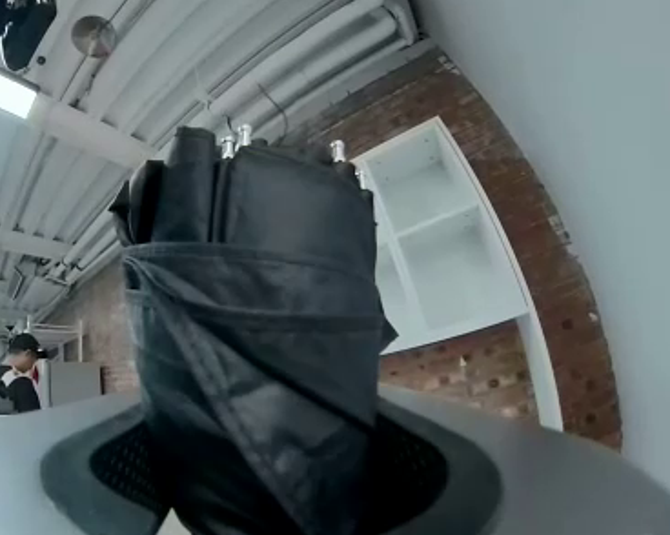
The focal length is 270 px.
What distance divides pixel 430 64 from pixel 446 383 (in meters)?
1.47

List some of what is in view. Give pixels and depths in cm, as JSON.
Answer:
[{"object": "umbrella", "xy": [252, 339], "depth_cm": 6.7}]

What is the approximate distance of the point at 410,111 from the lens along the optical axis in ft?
4.04

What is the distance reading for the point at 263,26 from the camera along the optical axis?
1148 millimetres

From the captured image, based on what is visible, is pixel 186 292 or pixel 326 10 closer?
pixel 186 292

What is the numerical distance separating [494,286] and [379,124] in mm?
906

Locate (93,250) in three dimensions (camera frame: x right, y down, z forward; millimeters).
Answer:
(-2207, -139, 1911)

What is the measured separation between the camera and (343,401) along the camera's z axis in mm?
78

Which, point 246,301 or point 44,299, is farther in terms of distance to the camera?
point 44,299

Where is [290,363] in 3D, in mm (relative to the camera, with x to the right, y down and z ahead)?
(-11, 26, 71)

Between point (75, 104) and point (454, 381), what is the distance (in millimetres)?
2471

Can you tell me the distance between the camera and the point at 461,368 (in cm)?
99.1

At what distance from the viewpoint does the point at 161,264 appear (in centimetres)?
6.4

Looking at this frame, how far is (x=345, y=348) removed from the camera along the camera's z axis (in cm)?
8.1

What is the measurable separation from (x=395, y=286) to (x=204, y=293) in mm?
1033

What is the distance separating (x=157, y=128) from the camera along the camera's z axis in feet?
4.96

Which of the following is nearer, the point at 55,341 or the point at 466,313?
the point at 466,313

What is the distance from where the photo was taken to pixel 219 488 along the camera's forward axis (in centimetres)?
6.3
